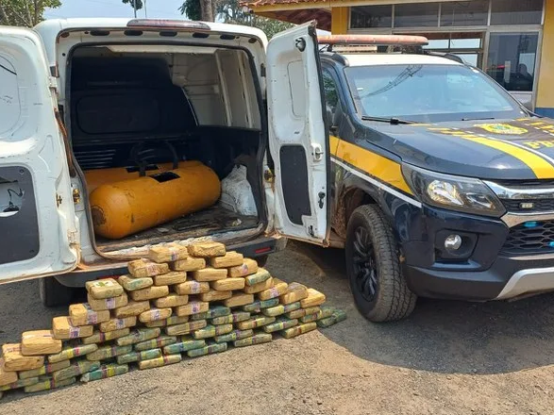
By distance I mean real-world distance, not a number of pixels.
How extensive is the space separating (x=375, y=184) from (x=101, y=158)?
9.85 ft

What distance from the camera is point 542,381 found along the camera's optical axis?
123 inches

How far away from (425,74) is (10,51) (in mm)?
3250

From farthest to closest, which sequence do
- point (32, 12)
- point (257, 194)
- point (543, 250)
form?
point (32, 12) > point (257, 194) > point (543, 250)

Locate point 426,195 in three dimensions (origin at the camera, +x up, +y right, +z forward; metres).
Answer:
(0.07, 0.90, 3.29)

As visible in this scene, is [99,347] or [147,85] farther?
[147,85]

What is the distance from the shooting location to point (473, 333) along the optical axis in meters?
3.73

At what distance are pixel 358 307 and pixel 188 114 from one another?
2892 millimetres

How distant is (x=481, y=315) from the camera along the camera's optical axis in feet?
13.1

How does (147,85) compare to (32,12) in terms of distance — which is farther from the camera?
(32,12)

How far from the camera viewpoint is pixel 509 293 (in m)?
3.24

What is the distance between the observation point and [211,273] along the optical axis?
11.7 feet

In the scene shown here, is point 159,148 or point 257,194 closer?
point 257,194

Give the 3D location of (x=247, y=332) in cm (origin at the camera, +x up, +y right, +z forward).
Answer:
(-82, -19, 365)

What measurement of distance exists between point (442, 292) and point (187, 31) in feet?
7.86

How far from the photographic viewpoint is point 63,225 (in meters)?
3.37

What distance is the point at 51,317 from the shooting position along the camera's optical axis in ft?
13.6

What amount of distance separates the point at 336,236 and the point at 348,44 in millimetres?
2291

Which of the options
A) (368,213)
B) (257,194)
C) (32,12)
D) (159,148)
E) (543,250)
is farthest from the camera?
(32,12)

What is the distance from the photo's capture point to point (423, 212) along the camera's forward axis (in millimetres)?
3299

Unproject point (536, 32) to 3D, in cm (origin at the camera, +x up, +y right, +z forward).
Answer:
(306, 453, 948)

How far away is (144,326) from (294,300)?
0.99m

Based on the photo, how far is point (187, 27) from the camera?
3729 mm
